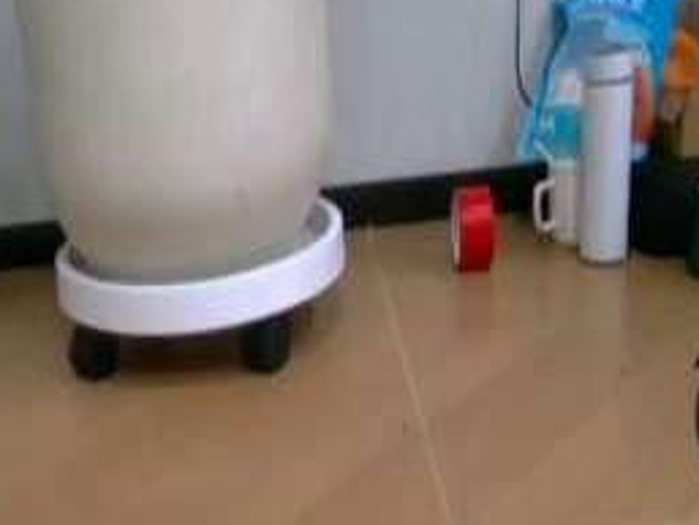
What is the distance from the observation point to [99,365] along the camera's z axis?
1134mm

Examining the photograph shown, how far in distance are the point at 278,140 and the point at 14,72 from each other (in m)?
0.688

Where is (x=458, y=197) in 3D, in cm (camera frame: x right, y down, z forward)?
(15.8, -7.0, 137.4)

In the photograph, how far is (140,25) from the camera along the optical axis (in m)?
0.978

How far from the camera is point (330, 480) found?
894mm

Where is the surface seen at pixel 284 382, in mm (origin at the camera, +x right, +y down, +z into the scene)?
(-83, 112, 1089)

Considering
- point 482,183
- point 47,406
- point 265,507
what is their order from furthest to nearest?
1. point 482,183
2. point 47,406
3. point 265,507

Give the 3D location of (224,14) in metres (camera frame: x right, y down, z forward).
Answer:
(-0.142, -0.206, 0.999)

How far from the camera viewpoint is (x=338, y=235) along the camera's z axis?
3.923 ft

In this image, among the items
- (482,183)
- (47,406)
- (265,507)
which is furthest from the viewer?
(482,183)

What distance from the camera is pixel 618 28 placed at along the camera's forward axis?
1.458m

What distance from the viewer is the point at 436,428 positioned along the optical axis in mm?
972

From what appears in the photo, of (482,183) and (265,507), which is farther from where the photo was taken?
(482,183)

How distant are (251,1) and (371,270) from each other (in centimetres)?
48.4

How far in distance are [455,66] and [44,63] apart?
30.05 inches

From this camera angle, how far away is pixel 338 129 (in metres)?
1.572

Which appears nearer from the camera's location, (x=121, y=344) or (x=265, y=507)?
(x=265, y=507)

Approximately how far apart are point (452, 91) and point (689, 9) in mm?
368

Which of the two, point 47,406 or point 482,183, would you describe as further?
point 482,183

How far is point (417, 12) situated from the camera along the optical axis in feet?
5.078

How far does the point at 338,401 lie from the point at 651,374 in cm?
35.5

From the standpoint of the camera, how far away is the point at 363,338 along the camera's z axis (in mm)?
1194

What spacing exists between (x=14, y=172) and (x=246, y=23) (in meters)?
0.725
